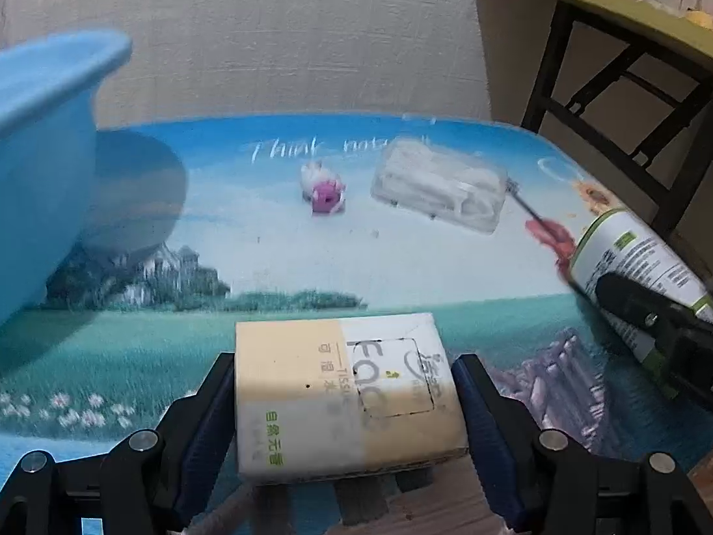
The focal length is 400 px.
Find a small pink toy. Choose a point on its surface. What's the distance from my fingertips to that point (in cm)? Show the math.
Where the fingertips would meet: at (347, 362), depth ≈ 13.1 cm
Small pink toy: at (322, 188), depth ≈ 21.6 cm
Ahead = object depth - fingertip depth = 21.6 - 13.1 = 8.5 cm
Right of the fingertips ≈ -1.4 cm
Down from the fingertips ≈ -7.3 cm
Distance = √(ahead² + right² + down²) = √(8.5² + (-1.4)² + (-7.3)²) = 11.3 cm
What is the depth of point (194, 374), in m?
0.134
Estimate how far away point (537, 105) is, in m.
0.715
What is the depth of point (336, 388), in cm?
10.2
